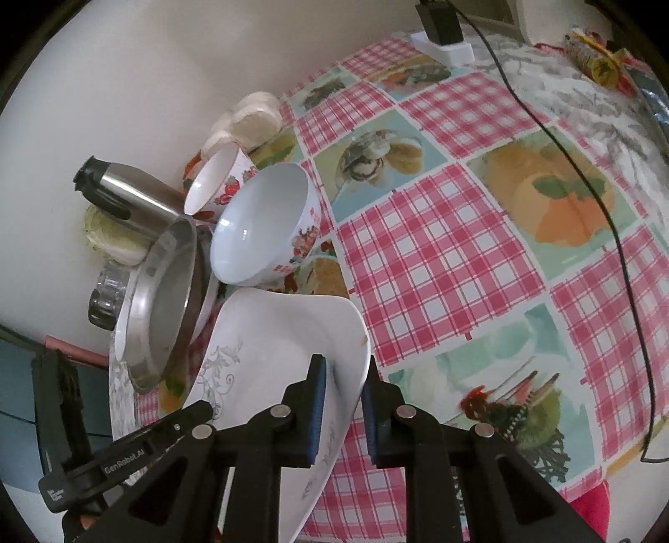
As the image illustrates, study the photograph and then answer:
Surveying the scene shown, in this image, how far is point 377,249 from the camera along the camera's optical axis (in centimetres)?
19.3

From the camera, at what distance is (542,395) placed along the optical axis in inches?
4.14

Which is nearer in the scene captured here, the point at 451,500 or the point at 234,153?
the point at 451,500

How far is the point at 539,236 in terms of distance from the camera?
131 mm

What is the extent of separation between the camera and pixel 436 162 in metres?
0.186

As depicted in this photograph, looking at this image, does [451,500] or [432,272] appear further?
[432,272]

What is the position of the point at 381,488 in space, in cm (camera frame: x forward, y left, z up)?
(13.4, -2.8, -12.9)

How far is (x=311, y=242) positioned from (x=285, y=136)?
0.242 m

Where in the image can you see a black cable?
[578,169]

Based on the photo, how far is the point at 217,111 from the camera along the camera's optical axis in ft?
1.384

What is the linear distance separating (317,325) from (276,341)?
0.137 ft

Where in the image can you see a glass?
(105, 297)

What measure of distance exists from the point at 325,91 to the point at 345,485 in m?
0.504

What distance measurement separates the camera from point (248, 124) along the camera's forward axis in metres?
0.307

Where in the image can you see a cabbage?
[109,238]

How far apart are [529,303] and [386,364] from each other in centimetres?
10.2

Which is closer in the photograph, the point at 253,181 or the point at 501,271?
the point at 501,271

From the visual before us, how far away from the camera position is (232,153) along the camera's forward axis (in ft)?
0.930

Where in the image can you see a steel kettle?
(126, 201)

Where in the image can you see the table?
(438, 259)

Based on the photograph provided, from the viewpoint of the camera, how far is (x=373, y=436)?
2.75 inches

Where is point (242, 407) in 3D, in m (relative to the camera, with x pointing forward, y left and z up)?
(0.168, 0.071, -0.084)
